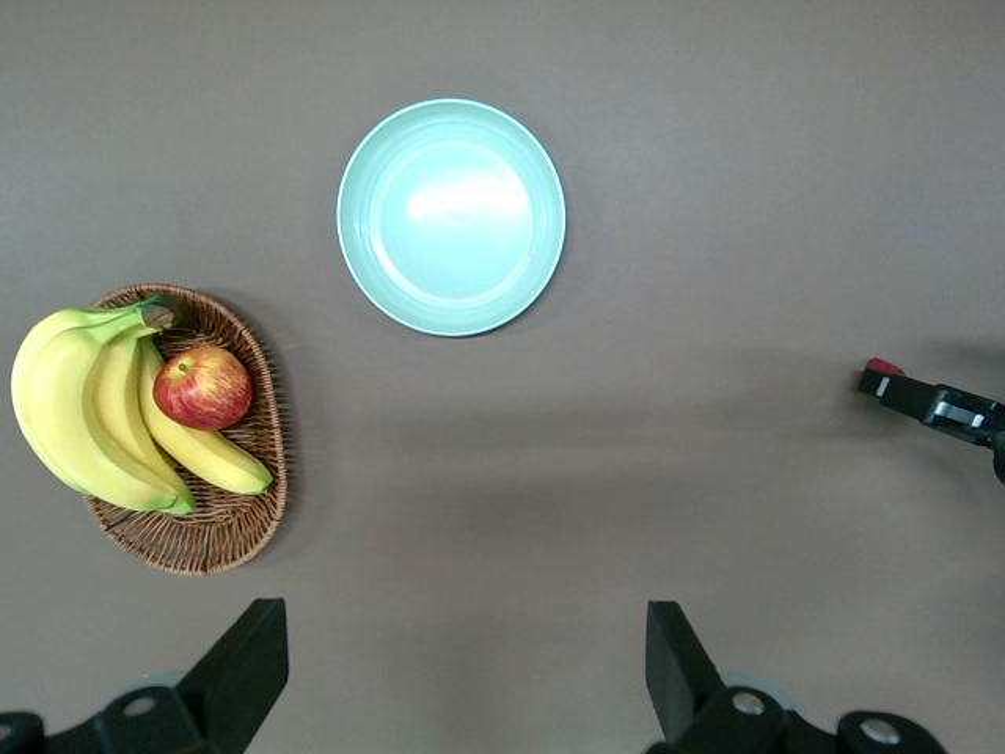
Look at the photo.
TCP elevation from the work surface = 40.9 cm
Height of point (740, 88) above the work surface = 0.0 cm
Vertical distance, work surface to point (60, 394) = 11.0 cm
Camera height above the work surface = 55.9 cm
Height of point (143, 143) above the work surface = 0.0 cm
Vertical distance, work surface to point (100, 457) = 10.0 cm
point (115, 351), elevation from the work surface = 7.5 cm
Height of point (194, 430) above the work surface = 4.7 cm
